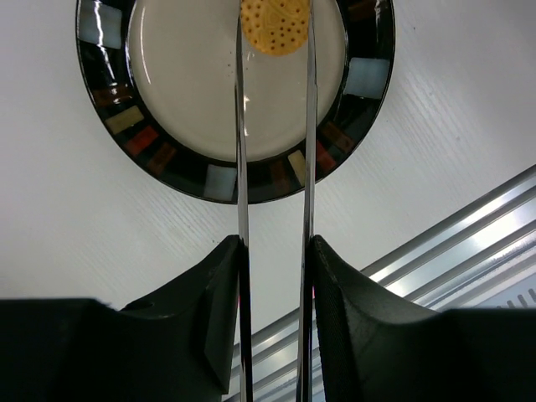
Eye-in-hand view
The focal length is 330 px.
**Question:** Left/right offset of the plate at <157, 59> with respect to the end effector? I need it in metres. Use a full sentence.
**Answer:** To line the gripper up with the plate at <157, 59>, it needs to move 0.089 m left.

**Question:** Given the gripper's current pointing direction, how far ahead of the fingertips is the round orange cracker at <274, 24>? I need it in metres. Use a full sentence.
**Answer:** Only counting the approach direction, the round orange cracker at <274, 24> is forward of the fingertip plane by 0.133 m.

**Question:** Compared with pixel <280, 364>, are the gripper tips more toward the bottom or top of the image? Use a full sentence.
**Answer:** The gripper tips are closer to the top edge than pixel <280, 364>.

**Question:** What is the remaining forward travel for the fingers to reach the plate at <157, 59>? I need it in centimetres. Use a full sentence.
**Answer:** For the fingertips to be even with the plate at <157, 59>, the arm must advance 15.7 cm.

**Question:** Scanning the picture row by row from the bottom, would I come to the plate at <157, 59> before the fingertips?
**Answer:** No.

